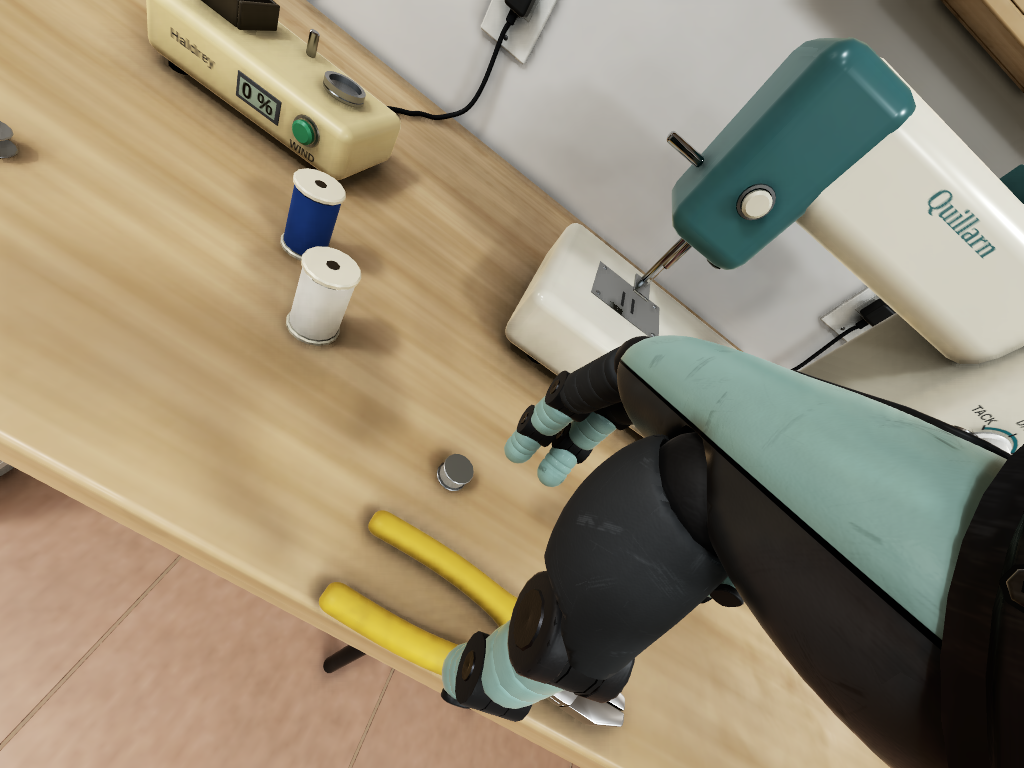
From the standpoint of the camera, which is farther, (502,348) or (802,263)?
(802,263)

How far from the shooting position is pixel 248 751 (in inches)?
26.53

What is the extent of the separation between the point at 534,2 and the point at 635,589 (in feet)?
2.192

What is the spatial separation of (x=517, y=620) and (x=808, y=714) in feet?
1.229

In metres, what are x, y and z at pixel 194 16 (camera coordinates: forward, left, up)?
(0.318, 0.242, 0.280)

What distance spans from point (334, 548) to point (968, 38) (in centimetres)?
76.5

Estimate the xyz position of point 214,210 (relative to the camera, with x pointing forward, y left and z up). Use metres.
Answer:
(0.291, 0.208, 0.121)

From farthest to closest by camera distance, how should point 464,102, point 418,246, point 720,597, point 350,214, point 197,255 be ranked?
1. point 464,102
2. point 418,246
3. point 350,214
4. point 197,255
5. point 720,597

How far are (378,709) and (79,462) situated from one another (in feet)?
2.792

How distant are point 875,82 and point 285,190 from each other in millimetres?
405

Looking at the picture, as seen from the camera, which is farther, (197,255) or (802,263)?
(802,263)

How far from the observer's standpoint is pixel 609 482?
7.8 cm

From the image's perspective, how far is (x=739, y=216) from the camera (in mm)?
293

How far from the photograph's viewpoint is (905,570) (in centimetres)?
4.1

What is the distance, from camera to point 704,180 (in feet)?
0.971

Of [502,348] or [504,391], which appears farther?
[502,348]

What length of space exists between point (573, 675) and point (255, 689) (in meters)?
0.911

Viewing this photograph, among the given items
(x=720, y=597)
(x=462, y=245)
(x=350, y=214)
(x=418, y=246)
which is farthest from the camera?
(x=462, y=245)

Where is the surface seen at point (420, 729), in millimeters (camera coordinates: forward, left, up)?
(808, 178, -670)

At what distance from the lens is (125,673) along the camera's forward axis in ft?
2.139

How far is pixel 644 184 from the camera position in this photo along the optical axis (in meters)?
0.611

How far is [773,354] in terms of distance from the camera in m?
0.715

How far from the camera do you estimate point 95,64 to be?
30.9cm
